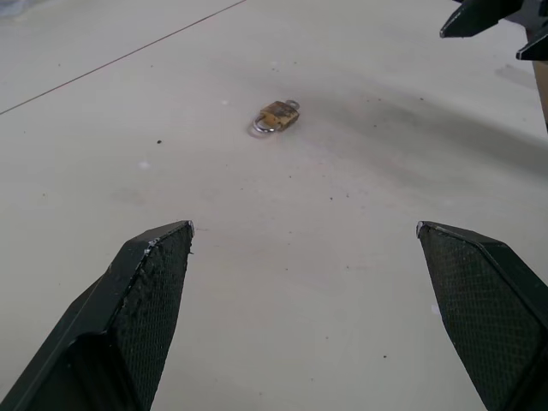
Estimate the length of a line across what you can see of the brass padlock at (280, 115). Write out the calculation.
True span ≈ 3.6 cm
Edge pixels: (256, 118), (299, 114)
Apparent span = √((299 - 256)² + (118 - 114)²) = 43 px
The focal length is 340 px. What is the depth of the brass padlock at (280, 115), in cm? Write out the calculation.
Distance = focal length · true span / apparent span = 340 · 3.6 / 43 = 28.5 cm
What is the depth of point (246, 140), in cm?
24.4
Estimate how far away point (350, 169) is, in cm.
24.5
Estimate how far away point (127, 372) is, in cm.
6.1
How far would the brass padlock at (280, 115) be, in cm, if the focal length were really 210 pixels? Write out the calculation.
Distance = focal length · true span / apparent span = 210 · 3.6 / 43 = 17.6 cm
